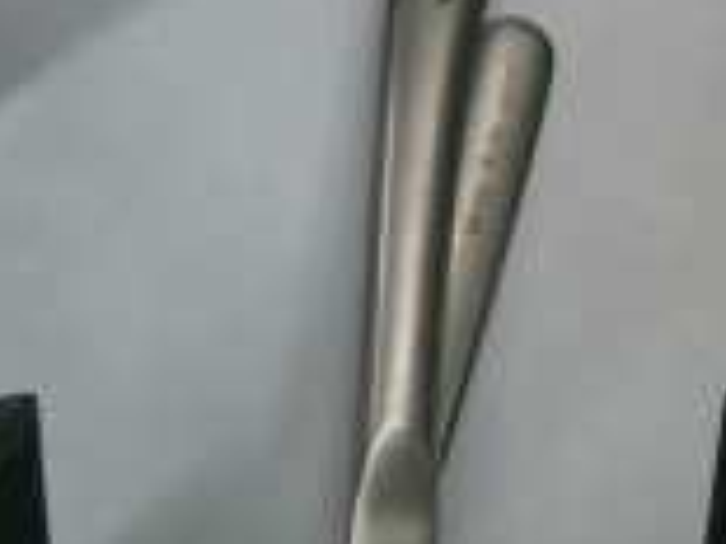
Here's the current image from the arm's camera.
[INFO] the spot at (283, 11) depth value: 0.160 m
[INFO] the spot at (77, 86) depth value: 0.151 m
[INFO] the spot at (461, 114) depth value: 0.155 m
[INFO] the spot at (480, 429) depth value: 0.143 m
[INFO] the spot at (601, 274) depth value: 0.154 m
